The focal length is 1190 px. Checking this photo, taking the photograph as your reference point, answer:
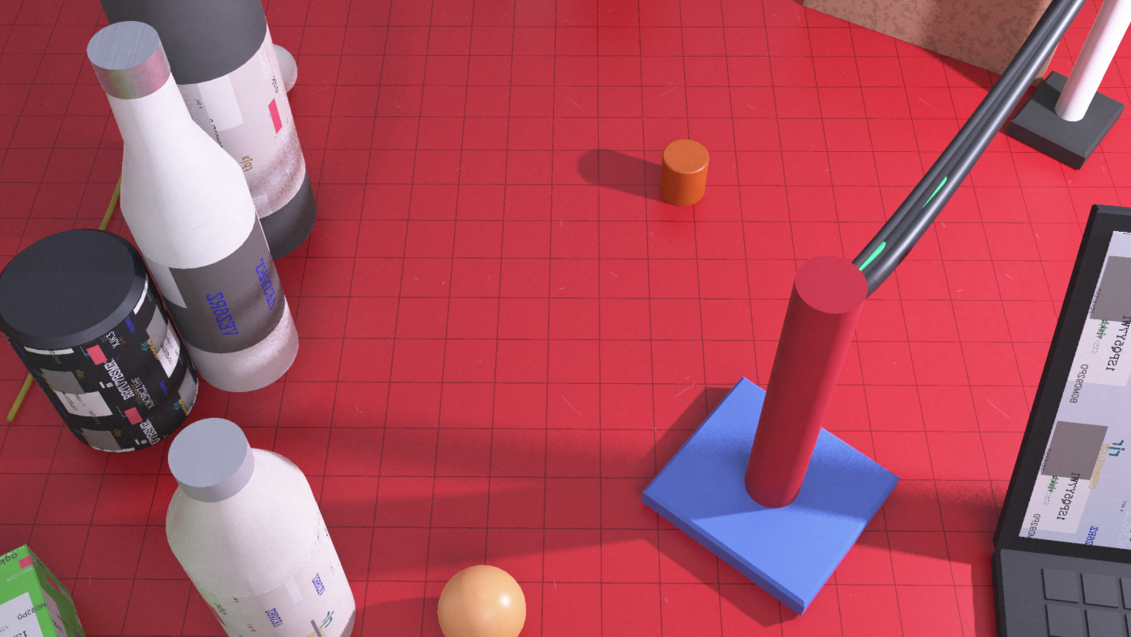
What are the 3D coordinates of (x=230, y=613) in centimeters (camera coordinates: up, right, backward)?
(-12.8, -14.5, -51.2)

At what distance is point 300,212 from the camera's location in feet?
2.352

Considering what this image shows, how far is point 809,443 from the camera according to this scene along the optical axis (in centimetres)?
56.1

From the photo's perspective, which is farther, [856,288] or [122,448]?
[122,448]

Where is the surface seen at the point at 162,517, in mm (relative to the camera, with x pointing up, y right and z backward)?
(-105, -213, -628)

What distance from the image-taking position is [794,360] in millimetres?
505

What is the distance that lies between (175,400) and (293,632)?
16.8cm

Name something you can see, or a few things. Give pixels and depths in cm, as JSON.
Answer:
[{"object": "ball", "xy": [481, 604], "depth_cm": 55.5}, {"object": "bottle", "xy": [193, 219], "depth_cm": 55.6}]

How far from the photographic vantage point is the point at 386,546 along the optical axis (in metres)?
0.618

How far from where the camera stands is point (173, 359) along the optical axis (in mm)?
627

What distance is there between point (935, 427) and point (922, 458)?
22 millimetres

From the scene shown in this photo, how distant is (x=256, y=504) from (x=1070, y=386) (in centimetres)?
36.9

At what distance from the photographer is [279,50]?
78.7 cm

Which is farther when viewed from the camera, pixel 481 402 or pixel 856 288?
pixel 481 402

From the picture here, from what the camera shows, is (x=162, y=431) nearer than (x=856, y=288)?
No

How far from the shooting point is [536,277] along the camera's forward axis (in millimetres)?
718

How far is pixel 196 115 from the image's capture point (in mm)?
620

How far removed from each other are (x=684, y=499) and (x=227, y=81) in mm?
319
